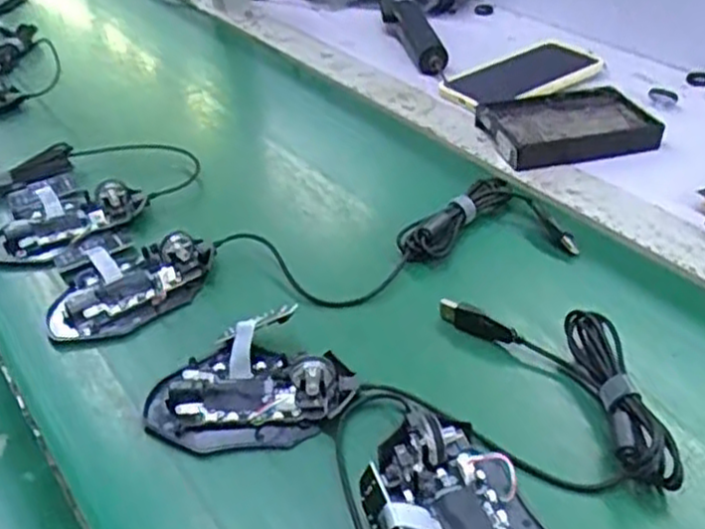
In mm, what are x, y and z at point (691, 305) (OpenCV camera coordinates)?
(218, 27, 484)

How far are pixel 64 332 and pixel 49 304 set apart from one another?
34 mm

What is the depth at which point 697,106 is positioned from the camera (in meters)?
0.698

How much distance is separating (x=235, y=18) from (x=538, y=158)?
478mm

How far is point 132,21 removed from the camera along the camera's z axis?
0.988 m

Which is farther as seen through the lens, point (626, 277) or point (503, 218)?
point (503, 218)

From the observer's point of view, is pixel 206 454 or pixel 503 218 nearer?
pixel 206 454

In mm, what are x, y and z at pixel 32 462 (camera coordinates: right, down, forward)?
(-174, 108, 408)

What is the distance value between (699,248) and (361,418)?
282 millimetres

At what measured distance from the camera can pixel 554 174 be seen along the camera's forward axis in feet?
2.017

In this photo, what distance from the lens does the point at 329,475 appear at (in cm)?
39.3

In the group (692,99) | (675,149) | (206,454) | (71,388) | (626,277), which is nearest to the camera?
(206,454)

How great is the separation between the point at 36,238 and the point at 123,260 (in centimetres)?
7.8

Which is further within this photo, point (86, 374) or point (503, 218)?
point (503, 218)

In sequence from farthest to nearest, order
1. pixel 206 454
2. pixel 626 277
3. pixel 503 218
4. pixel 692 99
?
pixel 692 99, pixel 503 218, pixel 626 277, pixel 206 454

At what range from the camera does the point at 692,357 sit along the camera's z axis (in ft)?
1.459

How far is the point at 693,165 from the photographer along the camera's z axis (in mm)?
618

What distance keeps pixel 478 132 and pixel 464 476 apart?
1.229 feet

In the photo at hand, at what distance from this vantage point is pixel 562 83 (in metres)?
0.734

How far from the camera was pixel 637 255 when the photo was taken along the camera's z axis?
52.5 centimetres

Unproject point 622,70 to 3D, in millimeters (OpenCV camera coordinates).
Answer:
(279, -201, 776)

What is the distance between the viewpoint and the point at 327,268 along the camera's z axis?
59.3 cm

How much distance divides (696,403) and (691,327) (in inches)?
2.74
